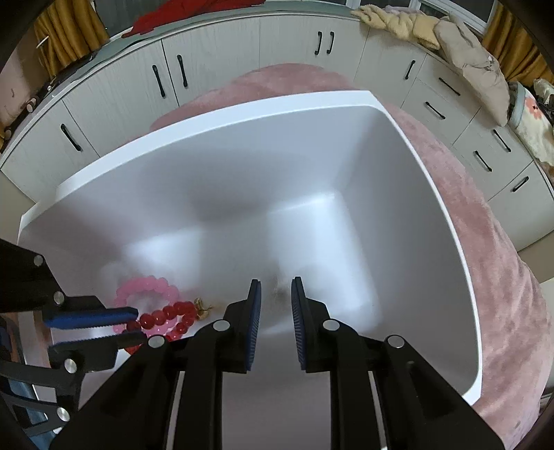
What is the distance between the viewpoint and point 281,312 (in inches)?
6.02

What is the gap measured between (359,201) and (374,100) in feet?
0.259

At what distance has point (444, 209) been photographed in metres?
0.074

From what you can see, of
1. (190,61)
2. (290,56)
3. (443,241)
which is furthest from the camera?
(290,56)

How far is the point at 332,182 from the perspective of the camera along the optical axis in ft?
0.547

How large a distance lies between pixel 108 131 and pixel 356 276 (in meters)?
0.842

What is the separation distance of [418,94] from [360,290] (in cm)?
121.2

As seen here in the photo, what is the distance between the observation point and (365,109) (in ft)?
0.313

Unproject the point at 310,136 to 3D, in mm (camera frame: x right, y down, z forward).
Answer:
(19, -51, 108)

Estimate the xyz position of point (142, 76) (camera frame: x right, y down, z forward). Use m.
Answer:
(-0.432, -0.490, 0.448)

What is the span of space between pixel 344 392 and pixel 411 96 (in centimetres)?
131.5

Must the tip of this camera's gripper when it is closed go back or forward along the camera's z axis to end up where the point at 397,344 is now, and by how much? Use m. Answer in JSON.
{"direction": "back", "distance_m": 0.070}

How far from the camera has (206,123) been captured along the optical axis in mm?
88

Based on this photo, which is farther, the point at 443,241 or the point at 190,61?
the point at 190,61

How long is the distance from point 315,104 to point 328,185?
0.085m

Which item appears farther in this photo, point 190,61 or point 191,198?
point 190,61

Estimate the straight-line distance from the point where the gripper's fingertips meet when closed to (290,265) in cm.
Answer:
4.0

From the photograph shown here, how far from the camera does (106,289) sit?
0.485 ft

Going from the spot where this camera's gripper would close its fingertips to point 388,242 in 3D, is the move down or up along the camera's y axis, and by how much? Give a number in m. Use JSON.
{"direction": "up", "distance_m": 0.027}

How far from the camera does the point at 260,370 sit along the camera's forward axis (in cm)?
13.5

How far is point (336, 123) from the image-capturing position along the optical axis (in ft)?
0.334

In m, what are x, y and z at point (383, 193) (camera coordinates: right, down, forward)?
(0.066, -0.022, 0.119)

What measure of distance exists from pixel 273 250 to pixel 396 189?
4.11 inches

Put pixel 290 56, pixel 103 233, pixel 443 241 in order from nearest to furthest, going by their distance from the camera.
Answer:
pixel 443 241
pixel 103 233
pixel 290 56

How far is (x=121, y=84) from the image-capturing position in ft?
1.362

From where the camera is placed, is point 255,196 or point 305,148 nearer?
point 305,148

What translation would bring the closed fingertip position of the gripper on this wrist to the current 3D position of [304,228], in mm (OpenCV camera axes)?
(23, -37, 49)
